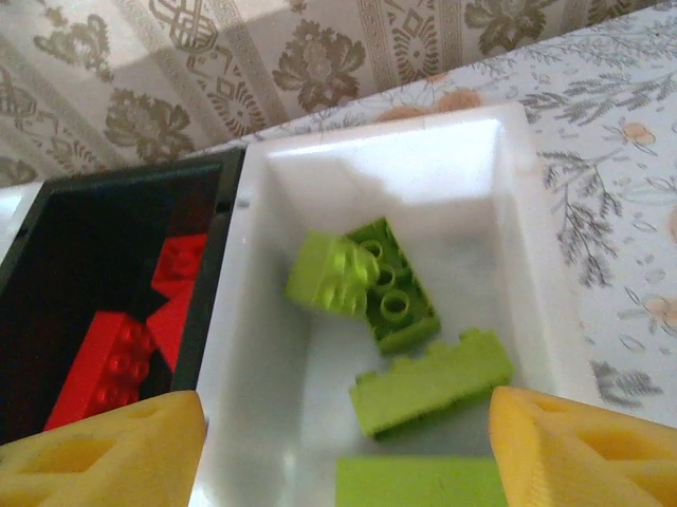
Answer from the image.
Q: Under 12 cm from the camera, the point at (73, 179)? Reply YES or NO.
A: NO.
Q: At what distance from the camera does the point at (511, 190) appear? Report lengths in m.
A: Approx. 0.148 m.
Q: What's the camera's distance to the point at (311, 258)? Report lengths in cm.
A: Approx. 19.0 cm.
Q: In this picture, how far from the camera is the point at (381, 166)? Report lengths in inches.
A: Approx. 7.1 in.
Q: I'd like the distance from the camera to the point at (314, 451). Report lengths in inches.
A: Approx. 7.5 in.
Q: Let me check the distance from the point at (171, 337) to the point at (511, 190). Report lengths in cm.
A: Approx. 16.9 cm.
